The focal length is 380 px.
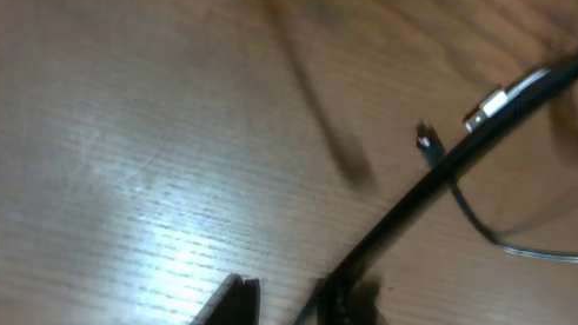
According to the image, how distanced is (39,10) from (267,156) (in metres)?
0.12

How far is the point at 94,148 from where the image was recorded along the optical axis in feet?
0.59

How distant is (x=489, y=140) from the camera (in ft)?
0.72

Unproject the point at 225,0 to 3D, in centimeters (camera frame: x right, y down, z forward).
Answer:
(-2.8, -7.1, 16.8)

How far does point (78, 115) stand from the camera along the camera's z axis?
6.85 inches

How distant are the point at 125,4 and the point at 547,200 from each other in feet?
0.87

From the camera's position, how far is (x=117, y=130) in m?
0.18

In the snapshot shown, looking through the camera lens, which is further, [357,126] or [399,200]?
[399,200]

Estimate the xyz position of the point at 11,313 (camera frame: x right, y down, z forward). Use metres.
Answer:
(-0.149, 0.081, 0.203)

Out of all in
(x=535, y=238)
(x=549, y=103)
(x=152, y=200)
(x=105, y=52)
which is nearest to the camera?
(x=105, y=52)

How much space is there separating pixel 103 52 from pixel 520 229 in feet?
0.86

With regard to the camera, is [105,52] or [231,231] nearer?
[105,52]

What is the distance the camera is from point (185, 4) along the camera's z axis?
0.17 m

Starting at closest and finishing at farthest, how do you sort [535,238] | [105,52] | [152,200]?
[105,52] → [152,200] → [535,238]

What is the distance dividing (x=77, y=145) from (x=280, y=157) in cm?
9.7

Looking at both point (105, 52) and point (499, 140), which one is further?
point (499, 140)

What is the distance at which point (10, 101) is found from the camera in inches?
6.56

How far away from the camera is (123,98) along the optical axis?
175mm

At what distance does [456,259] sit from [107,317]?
8.43 inches

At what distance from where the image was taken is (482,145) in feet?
0.72

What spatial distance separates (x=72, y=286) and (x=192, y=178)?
90 mm

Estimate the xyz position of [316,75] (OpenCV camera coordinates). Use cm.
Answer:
(1.3, -4.2, 18.7)

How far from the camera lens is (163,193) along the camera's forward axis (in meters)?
0.20
